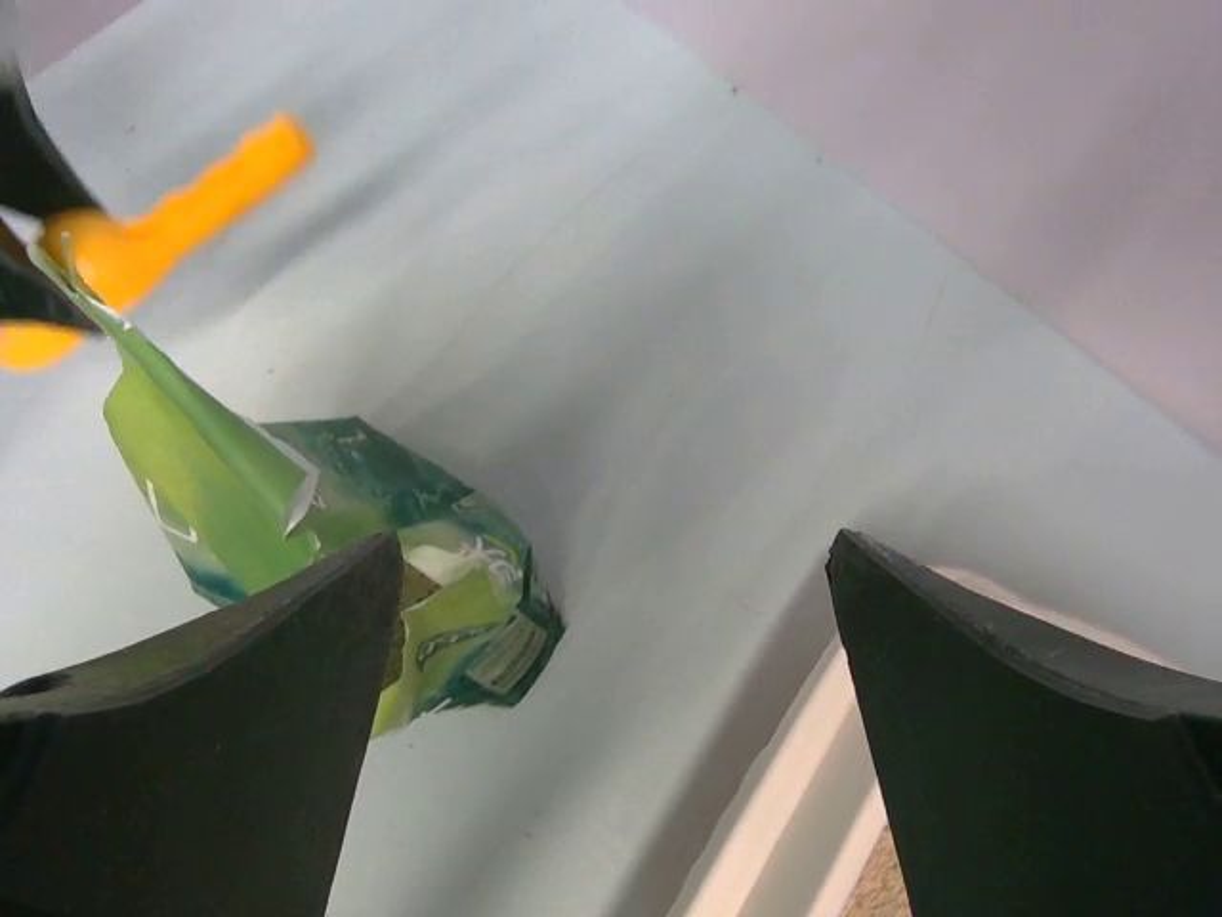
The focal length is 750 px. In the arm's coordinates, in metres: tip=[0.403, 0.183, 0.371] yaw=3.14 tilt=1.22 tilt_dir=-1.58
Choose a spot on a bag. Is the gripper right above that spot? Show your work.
Bag: at (443, 619)
Where the gripper would land: (614, 665)
Gap right in the image: about -0.065 m
Gap up in the image: about 0.004 m
Image right, in the arm's axes = (cos(yaw), sin(yaw)) = (cos(3.14), sin(3.14)) = (-1.000, 0.002)
Image up, in the arm's axes = (-sin(yaw), cos(yaw)) = (-0.002, -1.000)
Move = gap right * image right + gap up * image up = -0.065 * (-1.000, 0.002) + 0.004 * (-0.002, -1.000) = (0.065, -0.004) m
Goal = tip + move = (0.403, 0.183) + (0.065, -0.004) = (0.468, 0.179) m
Length of the move = sqrt(0.065^2 + (-0.004)^2) = 0.065 m
Lined up (within 0.02 m)? 0.065 >= 0.02, so no
